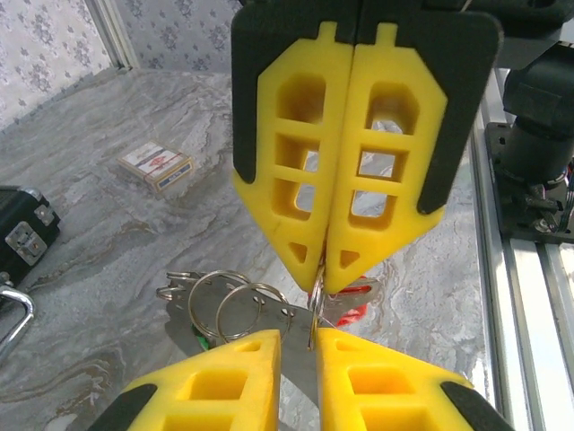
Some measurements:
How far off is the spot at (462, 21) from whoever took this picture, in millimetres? The camera is 64 mm from the spot at (462, 21).
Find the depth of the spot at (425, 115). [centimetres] Maybe 7.1 cm.
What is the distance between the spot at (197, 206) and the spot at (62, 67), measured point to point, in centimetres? Straight line: 51.8 cm.
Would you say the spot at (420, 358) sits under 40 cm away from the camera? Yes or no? yes
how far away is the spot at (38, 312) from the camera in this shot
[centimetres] Estimated at 32.1 cm.
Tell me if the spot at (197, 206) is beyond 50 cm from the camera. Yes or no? no
